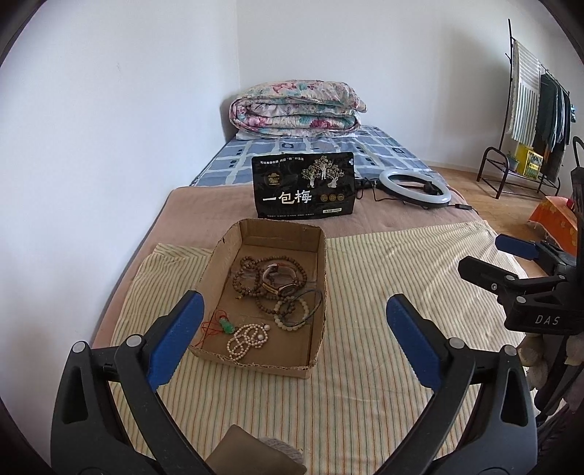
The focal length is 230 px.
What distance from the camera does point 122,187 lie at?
1.309 feet

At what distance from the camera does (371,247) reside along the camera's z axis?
44.8 cm

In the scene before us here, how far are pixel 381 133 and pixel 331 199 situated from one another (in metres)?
1.122

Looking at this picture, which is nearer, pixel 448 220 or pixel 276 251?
pixel 276 251

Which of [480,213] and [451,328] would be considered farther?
[480,213]

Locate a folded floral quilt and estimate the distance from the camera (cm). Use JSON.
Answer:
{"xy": [296, 110], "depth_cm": 108.6}

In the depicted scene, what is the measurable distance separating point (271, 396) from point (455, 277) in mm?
400

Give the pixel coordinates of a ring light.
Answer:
(414,185)

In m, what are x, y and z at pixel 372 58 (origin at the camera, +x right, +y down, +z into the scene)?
(0.591, -1.274, 1.228)

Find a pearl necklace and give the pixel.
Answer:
(248, 338)

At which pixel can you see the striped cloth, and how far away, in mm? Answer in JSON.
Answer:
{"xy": [383, 278], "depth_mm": 383}

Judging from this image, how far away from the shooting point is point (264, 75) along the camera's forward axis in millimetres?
1336

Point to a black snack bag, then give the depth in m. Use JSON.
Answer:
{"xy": [303, 186], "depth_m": 0.510}

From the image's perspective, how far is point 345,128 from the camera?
115.7cm

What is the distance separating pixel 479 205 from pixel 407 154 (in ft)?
2.737

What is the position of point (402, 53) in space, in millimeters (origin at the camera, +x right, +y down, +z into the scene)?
(842, -1356, 1168)

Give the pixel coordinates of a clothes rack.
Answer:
(537, 99)

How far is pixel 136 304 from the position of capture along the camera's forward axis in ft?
1.054

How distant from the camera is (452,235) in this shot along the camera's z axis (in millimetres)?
468

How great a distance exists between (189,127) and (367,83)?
1349 millimetres

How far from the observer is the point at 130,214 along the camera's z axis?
17.11 inches

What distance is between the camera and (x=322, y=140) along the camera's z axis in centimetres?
112.1
